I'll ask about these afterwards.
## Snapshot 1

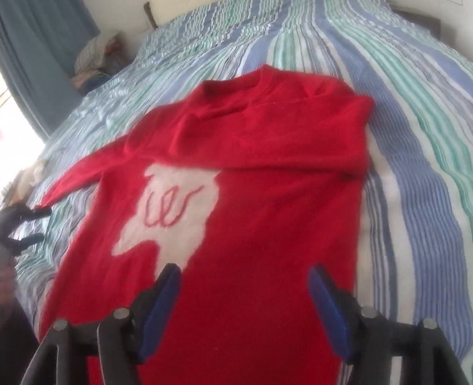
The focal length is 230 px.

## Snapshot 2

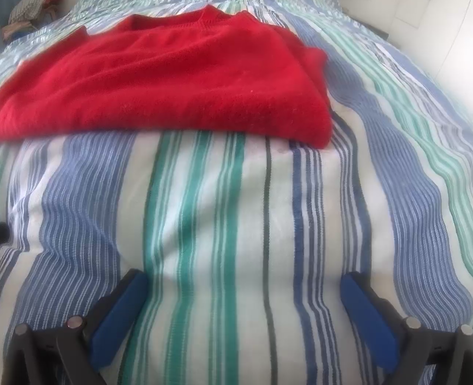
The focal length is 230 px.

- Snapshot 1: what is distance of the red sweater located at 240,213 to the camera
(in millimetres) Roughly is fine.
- The camera is 190mm from the red sweater located at 240,213.
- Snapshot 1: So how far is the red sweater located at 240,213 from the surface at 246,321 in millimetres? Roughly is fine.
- Roughly 88mm.
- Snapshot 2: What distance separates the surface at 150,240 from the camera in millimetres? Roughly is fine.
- That's 97mm.
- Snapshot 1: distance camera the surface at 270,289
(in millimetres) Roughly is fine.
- Depth: 145mm.
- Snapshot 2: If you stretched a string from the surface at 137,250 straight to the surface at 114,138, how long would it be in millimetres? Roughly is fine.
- approx 68mm
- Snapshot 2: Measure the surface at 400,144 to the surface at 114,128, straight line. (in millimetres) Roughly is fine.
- 207mm
